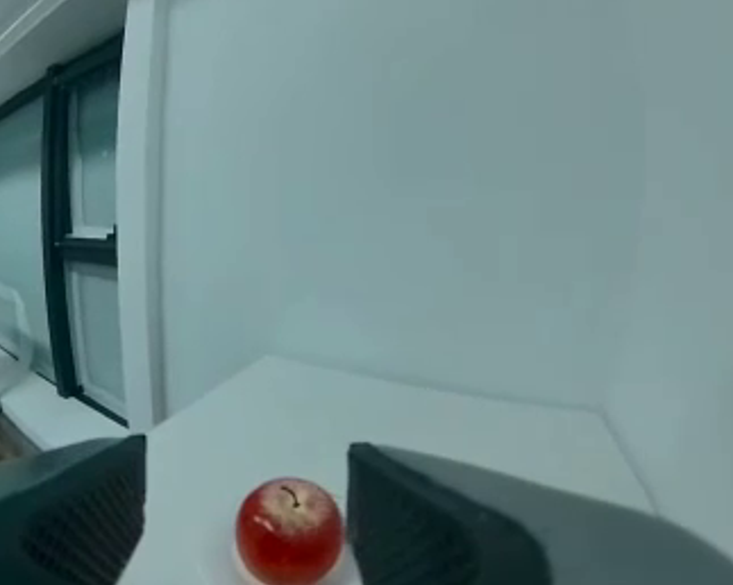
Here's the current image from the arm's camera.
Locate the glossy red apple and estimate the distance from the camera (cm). 293,533, 20 centimetres
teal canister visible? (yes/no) no
